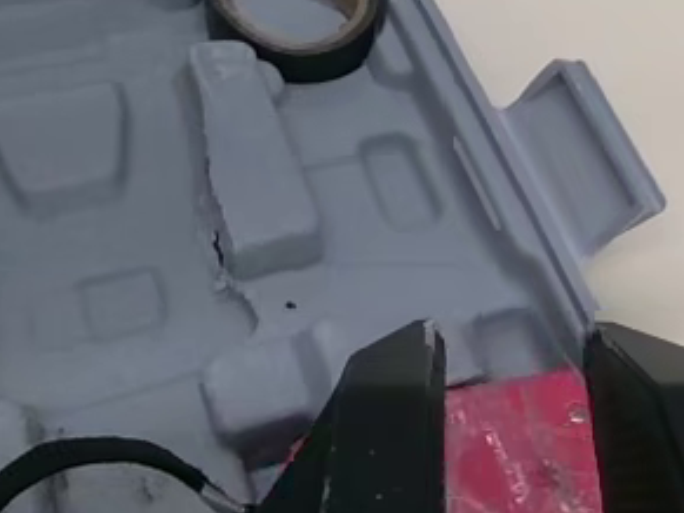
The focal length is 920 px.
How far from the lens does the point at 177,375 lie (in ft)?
0.57

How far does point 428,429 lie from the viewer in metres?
0.07

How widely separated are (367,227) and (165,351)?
0.05 m

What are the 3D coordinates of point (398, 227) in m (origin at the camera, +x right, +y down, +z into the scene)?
(0.012, -0.006, 0.194)

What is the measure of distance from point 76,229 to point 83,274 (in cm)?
1.0

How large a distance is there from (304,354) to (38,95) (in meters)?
0.08

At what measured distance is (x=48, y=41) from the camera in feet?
0.69

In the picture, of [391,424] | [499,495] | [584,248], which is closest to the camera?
[391,424]

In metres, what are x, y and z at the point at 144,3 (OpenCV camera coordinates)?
(-0.045, -0.058, 0.221)

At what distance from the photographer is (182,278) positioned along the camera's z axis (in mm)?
184

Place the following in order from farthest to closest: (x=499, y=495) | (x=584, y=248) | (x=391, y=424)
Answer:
(x=584, y=248) > (x=499, y=495) > (x=391, y=424)

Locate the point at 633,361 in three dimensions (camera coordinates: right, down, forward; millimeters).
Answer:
(26, 10, 80)

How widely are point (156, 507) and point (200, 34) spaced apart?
0.361 ft

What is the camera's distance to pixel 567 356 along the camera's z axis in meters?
0.18

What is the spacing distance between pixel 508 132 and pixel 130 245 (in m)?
0.08

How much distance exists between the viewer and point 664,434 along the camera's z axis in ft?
0.23

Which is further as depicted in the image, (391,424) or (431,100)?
(431,100)

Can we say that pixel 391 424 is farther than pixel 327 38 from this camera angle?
No

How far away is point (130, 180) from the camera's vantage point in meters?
0.19

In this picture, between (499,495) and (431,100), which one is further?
(431,100)

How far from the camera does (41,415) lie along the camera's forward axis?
16.4 centimetres

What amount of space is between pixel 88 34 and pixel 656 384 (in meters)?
0.17

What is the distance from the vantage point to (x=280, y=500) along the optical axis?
0.230ft
